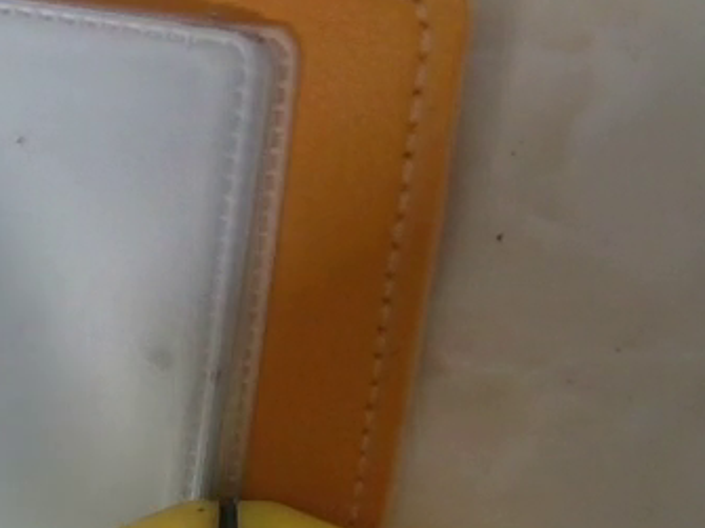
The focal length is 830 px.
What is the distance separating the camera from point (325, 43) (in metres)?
0.079

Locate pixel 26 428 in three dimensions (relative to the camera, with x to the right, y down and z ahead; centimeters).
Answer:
(-3.7, 1.9, 9.1)

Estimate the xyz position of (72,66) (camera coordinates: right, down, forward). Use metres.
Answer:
(-0.028, -0.020, 0.079)

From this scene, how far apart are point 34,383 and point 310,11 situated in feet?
0.165

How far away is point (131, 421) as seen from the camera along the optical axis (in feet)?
0.295

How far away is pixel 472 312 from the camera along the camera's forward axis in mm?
86

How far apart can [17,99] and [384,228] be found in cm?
4.0

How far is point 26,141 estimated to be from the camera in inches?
3.21

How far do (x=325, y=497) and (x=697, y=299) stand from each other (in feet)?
0.140

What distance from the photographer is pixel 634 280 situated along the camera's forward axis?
0.082 m

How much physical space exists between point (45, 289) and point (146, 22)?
3.0 cm

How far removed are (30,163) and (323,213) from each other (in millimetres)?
31

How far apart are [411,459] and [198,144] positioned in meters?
0.040

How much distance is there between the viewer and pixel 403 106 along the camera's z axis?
8.0 centimetres

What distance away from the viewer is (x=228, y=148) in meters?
0.081

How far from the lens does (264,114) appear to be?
0.080m

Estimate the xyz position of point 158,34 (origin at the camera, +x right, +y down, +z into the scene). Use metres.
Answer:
(-0.019, -0.022, 0.078)

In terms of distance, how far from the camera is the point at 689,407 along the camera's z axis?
0.084 m
